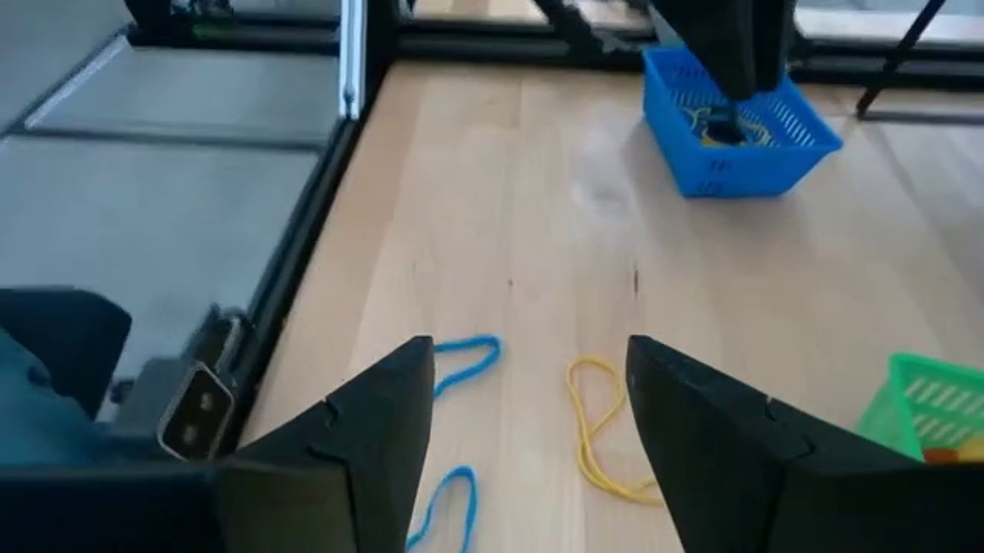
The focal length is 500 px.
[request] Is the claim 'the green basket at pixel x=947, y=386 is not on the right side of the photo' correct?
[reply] No
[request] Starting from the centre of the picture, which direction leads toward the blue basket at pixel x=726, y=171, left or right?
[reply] Right
